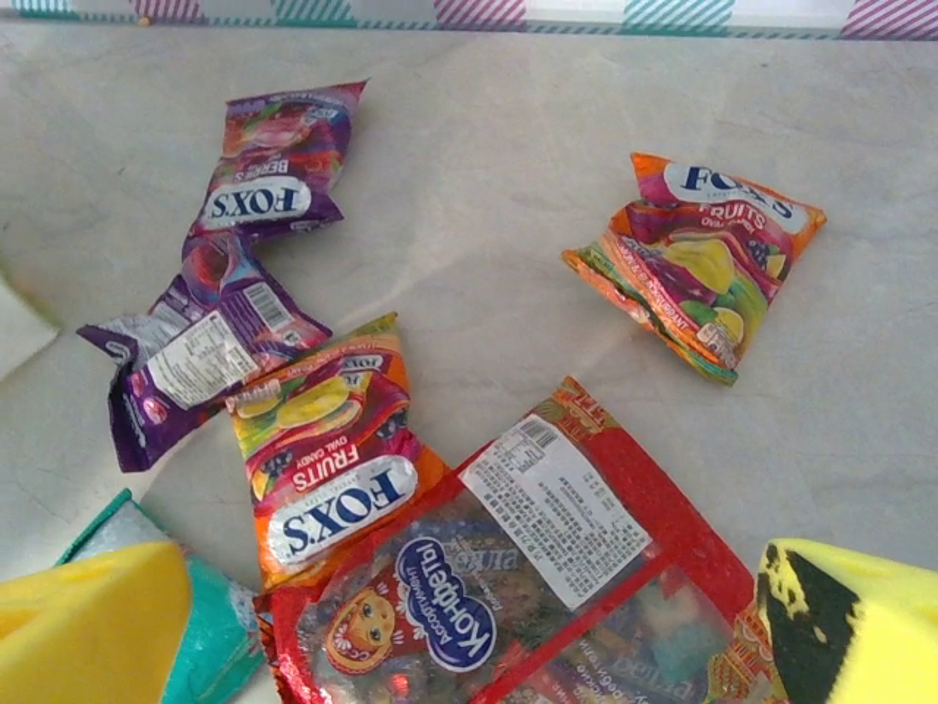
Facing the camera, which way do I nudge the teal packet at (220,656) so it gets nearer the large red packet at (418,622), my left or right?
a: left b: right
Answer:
a: left
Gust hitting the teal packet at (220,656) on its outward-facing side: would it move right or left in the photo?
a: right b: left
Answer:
a: right
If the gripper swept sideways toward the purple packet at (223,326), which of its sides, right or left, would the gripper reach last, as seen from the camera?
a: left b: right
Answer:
a: left
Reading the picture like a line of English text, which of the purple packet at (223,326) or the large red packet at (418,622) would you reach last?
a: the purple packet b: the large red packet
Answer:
b: the large red packet
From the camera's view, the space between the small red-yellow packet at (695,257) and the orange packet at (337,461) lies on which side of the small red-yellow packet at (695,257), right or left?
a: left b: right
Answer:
a: left
